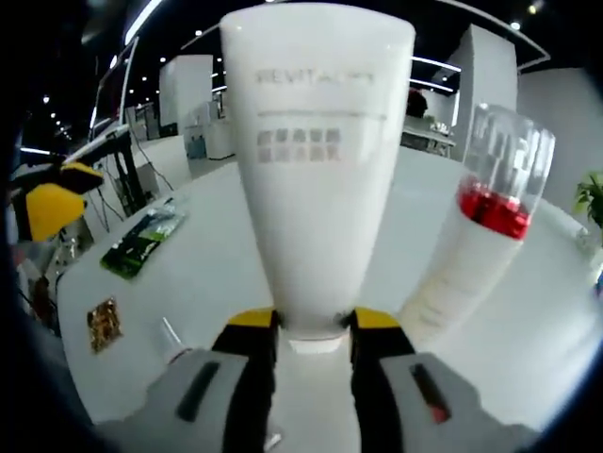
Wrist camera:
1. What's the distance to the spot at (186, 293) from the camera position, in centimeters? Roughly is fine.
16 centimeters
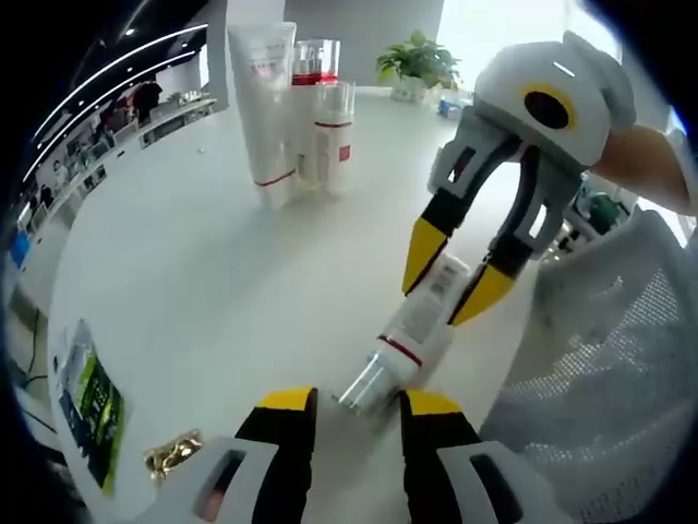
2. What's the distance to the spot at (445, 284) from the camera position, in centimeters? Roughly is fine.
14 centimeters
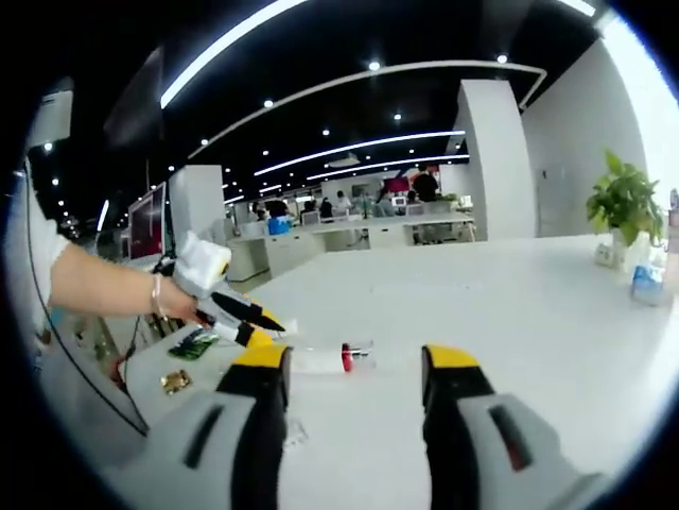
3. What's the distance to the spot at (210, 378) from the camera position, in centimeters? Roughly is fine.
28 centimeters
